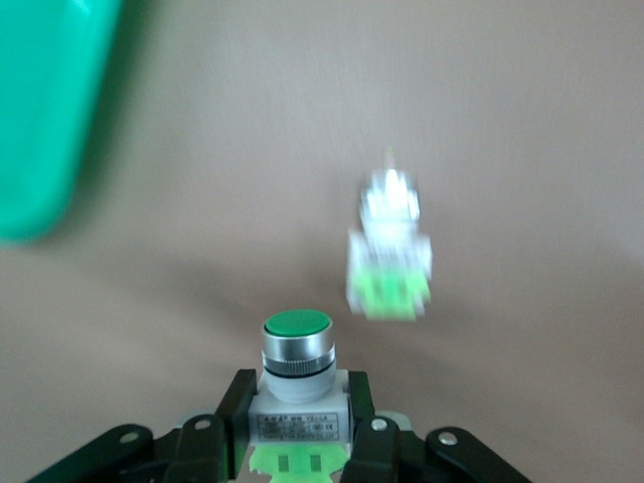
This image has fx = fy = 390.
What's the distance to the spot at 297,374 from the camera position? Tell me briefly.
It's 13.8 centimeters away.

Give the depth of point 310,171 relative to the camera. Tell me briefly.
Roughly 20.2 centimeters.

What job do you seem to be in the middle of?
Picking up or sorting small electrical parts

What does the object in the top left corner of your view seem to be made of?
It seems to be made of smooth plastic.

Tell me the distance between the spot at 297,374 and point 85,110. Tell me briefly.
My estimate is 14.4 centimeters.

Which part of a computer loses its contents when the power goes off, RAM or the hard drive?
RAM

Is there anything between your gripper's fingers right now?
Yes, I'm gripping a push-button switch with a green cap and a silver ring.

